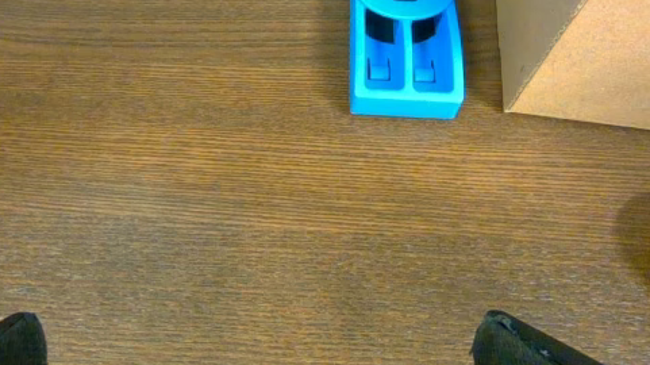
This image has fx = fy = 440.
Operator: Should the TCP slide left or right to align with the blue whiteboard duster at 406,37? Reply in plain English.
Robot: Relative to my fingers, the blue whiteboard duster at 406,37 is on my right.
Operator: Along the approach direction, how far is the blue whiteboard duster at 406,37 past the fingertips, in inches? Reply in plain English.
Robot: The blue whiteboard duster at 406,37 lies ahead of the gripper tips, along the gripper axis, by 6.3 in.
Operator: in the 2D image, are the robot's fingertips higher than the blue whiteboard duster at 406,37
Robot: No.
